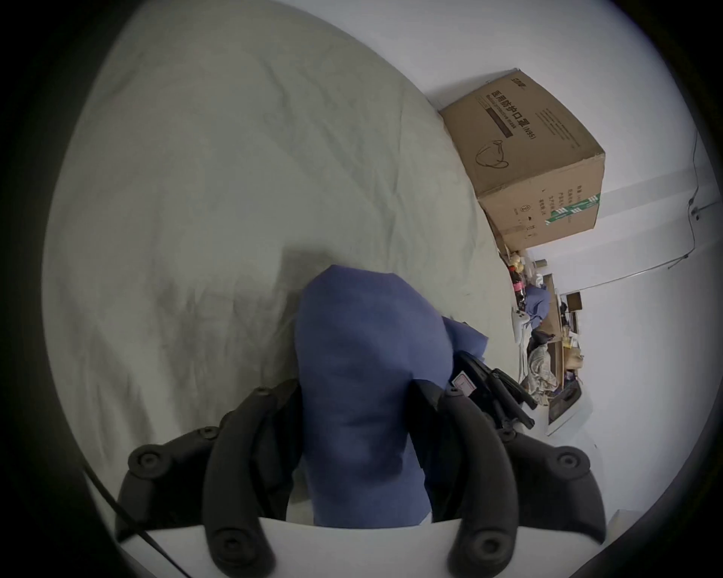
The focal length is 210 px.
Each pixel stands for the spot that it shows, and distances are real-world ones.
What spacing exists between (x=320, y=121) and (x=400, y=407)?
0.241 meters

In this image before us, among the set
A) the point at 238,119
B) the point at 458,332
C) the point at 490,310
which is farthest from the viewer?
the point at 490,310

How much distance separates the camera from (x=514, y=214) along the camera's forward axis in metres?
0.622

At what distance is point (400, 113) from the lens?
32.4 cm

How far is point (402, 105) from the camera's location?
354 mm

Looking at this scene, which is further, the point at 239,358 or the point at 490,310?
the point at 490,310

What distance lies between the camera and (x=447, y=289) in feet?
0.829

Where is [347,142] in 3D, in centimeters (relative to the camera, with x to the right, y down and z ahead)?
(-1.5, -14.8, 18.2)

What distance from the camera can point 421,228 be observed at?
23.9 centimetres

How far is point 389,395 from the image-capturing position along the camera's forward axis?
93mm

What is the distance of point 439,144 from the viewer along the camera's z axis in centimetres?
44.0

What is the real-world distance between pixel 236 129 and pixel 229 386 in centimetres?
16.4

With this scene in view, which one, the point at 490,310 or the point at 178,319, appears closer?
the point at 178,319

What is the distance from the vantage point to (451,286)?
26.3 centimetres

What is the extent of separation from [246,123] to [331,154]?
0.078 metres

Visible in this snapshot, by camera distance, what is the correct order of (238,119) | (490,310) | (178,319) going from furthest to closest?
(490,310), (238,119), (178,319)

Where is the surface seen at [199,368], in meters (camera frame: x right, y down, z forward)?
(-0.077, 0.038, 0.077)

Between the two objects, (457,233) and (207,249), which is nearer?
(207,249)

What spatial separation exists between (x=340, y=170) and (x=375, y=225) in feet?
0.191

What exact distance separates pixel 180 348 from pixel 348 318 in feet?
0.272

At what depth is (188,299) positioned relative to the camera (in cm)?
8.0

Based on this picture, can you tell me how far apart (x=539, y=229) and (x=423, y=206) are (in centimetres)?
80.2

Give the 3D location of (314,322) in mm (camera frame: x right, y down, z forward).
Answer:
(-23, 15, 99)
